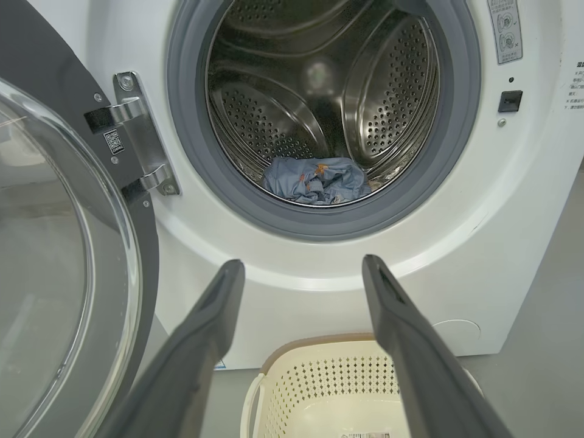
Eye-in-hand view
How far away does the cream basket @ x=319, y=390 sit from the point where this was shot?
roughly 49.1cm
